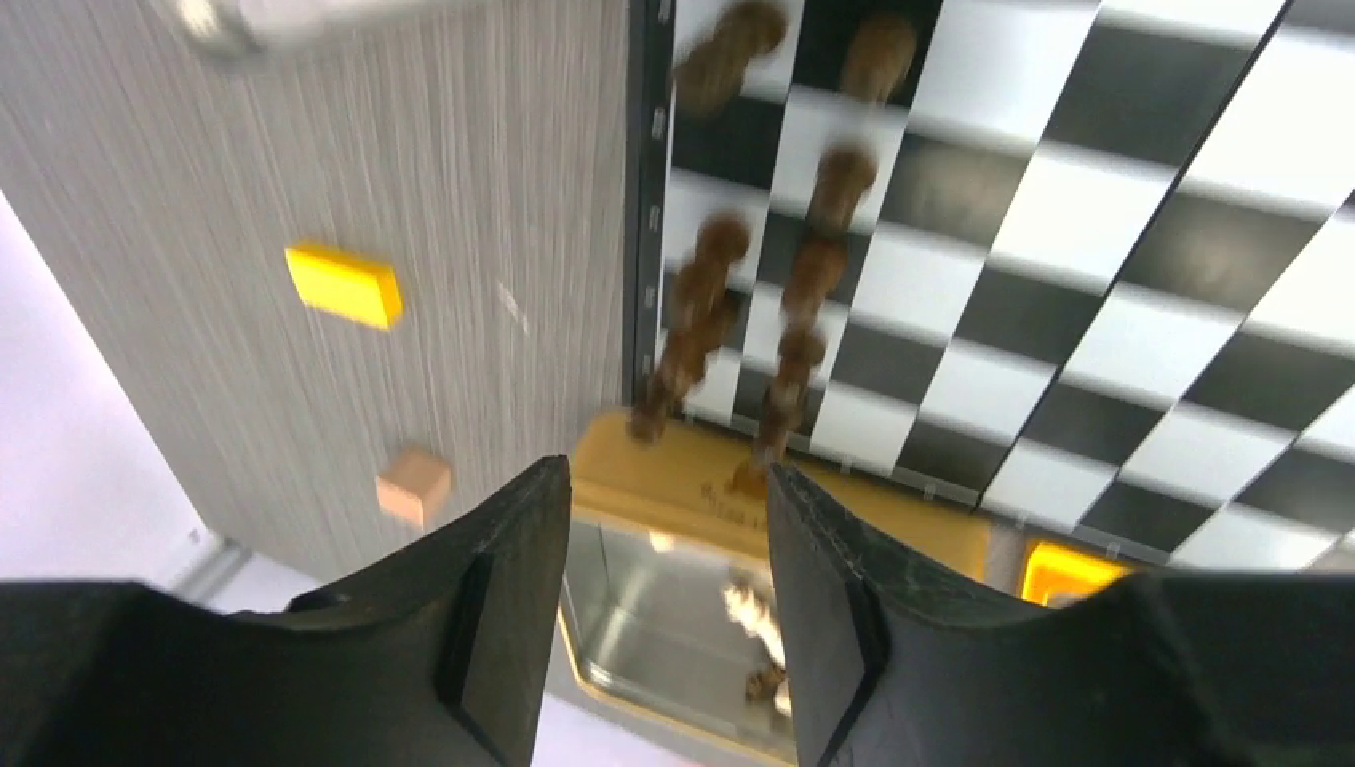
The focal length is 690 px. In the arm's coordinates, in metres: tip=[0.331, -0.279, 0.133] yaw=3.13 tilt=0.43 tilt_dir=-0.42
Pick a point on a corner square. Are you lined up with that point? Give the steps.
Corner square: at (1149, 80)
Where the gripper would land: (782, 262)
Gap right in the image ≈ 0.077 m
Gap up in the image ≈ 0.065 m
Image right, in the arm's axes = (cos(yaw), sin(yaw)) = (cos(3.13), sin(3.13)) = (-1.000, 0.012)
Image up, in the arm's axes = (-sin(yaw), cos(yaw)) = (-0.012, -1.000)
Move = gap right · image right + gap up · image up = 0.077 · (-1.000, 0.012) + 0.065 · (-0.012, -1.000) = (-0.078, -0.064) m
Target = tip + move = (0.331, -0.279) + (-0.078, -0.064) = (0.253, -0.343) m
Length of the move = √((-0.078)² + (-0.064)²) = 0.101 m
Lined up (within 0.02 m)? 0.101 ≥ 0.02, so no
